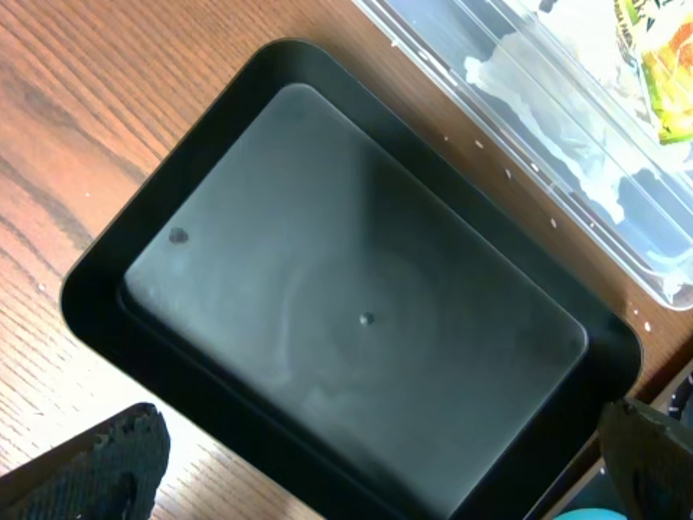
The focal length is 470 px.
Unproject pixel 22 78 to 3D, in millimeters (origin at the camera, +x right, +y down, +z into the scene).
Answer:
(-177, -99, 268)

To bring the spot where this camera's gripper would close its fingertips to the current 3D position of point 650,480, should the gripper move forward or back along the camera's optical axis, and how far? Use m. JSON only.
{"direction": "back", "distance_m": 0.018}

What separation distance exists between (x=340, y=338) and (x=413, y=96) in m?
0.151

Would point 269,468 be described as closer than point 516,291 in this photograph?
Yes

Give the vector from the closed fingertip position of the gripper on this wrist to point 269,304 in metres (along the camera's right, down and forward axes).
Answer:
(-0.051, -0.008, 0.185)

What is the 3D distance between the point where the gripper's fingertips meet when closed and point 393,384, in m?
0.197

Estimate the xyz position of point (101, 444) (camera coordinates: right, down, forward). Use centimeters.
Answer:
(-3.9, 3.0, 7.7)

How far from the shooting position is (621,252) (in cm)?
28.5

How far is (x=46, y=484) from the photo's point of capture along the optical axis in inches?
2.60

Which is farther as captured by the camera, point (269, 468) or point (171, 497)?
point (171, 497)

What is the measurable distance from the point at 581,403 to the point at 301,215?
0.204 m

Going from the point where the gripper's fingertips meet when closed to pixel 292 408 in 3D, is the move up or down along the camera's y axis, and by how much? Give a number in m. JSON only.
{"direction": "down", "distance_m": 0.055}

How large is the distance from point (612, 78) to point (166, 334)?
292mm

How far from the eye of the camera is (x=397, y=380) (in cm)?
28.6

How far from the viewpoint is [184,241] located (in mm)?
276

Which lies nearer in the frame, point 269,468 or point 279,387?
point 269,468

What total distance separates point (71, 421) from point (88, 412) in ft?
0.036

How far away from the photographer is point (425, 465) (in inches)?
11.44

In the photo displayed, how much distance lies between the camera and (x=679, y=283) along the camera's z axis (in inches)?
11.21

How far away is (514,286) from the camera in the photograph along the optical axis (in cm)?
28.5

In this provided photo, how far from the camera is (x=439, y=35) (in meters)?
0.264

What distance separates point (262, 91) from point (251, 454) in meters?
0.198

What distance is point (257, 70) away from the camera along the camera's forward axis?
0.797 feet

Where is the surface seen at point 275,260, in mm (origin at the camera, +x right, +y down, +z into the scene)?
(-41, 0, 279)

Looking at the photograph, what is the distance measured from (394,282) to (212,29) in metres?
0.178
